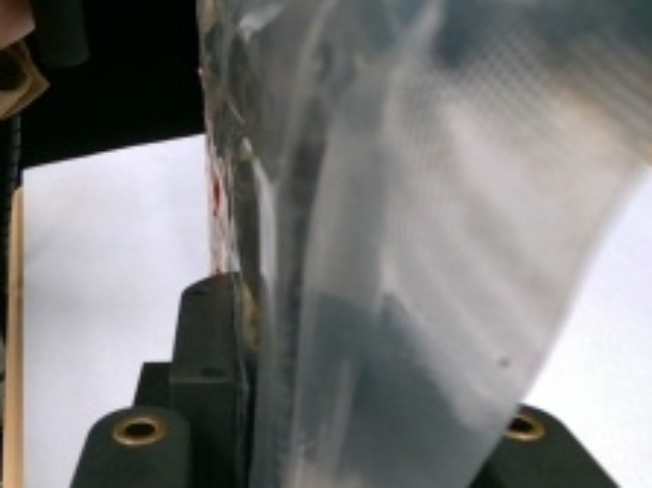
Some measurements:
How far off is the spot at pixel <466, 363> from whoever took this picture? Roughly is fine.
6 centimeters
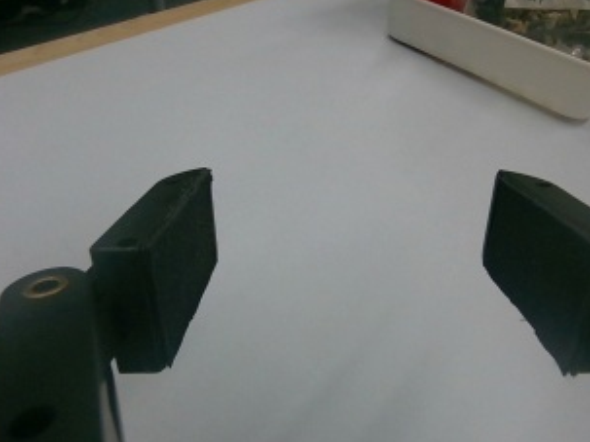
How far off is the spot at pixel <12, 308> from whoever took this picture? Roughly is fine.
7 centimeters
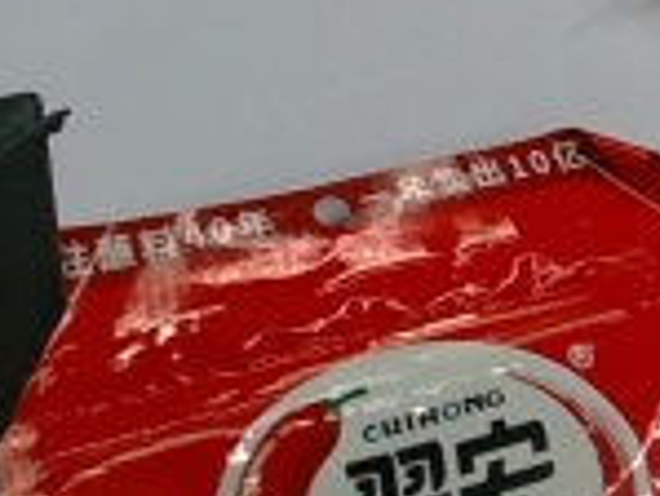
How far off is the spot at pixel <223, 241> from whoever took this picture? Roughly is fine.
21 centimeters
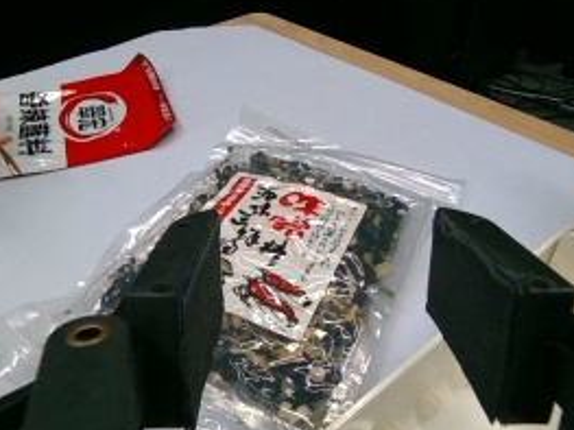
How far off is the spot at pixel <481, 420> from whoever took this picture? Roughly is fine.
23 centimeters
